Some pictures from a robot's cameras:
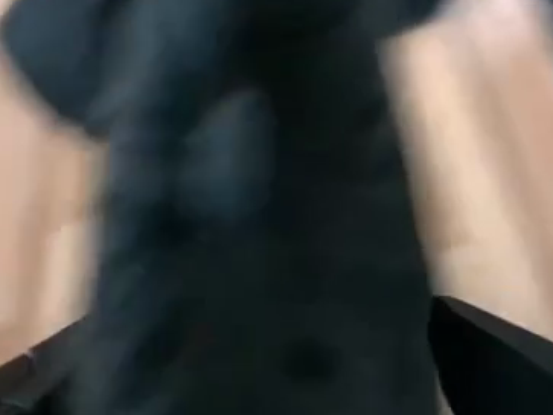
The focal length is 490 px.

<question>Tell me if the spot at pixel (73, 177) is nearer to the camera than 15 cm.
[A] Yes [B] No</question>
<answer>B</answer>
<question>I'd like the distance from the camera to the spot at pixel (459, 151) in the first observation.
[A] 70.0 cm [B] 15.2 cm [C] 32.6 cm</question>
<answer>C</answer>
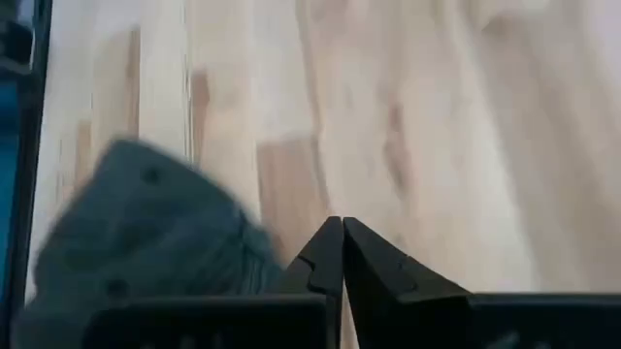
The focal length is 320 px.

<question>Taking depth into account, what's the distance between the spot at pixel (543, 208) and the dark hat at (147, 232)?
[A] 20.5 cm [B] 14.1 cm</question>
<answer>A</answer>
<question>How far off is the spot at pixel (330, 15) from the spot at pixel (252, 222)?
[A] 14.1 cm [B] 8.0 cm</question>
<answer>A</answer>
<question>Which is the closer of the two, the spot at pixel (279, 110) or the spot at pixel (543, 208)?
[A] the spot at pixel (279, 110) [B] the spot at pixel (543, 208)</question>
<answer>B</answer>
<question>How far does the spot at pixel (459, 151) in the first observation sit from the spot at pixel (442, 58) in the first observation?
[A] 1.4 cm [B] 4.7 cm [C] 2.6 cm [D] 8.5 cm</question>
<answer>D</answer>
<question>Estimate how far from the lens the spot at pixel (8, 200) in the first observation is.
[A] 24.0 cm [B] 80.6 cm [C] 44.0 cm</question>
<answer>A</answer>
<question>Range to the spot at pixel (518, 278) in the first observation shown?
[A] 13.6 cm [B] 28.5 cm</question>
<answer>B</answer>
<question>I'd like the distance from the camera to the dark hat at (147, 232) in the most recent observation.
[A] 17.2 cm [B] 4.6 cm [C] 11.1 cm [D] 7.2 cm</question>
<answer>A</answer>
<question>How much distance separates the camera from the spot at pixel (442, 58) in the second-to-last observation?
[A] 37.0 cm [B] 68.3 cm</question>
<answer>A</answer>
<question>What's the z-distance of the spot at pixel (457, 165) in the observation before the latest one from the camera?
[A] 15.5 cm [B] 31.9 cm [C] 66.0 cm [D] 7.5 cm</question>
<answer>B</answer>
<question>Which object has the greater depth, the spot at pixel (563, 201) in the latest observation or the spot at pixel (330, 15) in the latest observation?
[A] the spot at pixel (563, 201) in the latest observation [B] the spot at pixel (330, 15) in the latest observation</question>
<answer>B</answer>
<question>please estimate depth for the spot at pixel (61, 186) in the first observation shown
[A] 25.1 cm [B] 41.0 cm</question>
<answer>A</answer>
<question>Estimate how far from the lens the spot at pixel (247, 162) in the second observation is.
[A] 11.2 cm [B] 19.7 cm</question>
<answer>B</answer>
